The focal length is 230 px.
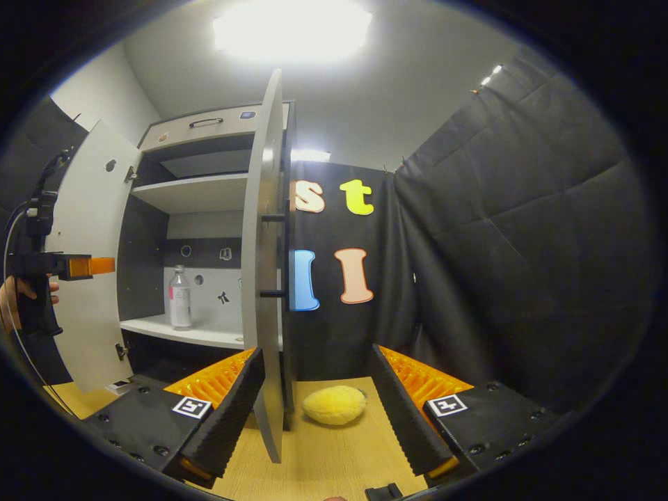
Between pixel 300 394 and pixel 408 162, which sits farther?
pixel 408 162

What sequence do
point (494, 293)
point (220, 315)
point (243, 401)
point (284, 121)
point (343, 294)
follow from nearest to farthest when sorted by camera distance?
point (243, 401)
point (284, 121)
point (494, 293)
point (220, 315)
point (343, 294)

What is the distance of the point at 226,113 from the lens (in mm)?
551

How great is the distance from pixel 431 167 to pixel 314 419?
1.268 m

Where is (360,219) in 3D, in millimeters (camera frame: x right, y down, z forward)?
(142, -184, 1155)

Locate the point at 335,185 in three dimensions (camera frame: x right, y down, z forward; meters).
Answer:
(0.014, -0.406, 1.180)

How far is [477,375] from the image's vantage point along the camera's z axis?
0.615 metres

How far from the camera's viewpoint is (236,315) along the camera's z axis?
2.405ft

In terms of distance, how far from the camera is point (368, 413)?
0.559 meters

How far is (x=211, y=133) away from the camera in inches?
20.94

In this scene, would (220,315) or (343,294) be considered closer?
(220,315)

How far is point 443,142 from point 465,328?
0.923m

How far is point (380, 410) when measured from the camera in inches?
22.58

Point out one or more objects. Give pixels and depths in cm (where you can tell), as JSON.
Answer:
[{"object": "bottle", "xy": [179, 298], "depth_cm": 49.6}, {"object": "wooden table", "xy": [330, 459]}]

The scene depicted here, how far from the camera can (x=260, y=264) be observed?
26.5cm

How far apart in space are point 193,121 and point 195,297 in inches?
29.22

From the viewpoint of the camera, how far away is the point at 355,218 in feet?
3.768

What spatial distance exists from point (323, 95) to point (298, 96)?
20.0 cm
